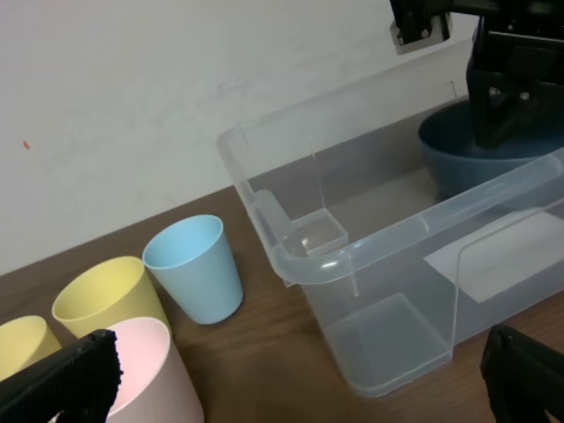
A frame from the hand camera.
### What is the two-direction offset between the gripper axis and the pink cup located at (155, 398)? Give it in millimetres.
78 millimetres to the left / 119 millimetres down

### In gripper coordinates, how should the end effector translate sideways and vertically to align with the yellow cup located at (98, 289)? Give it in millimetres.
177 millimetres to the left / 142 millimetres down

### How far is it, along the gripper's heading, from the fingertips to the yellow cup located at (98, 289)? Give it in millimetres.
207 millimetres

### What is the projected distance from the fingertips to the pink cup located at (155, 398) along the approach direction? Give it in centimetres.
7.7 centimetres

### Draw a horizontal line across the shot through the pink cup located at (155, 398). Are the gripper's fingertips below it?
no

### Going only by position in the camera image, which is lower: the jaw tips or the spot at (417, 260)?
the jaw tips

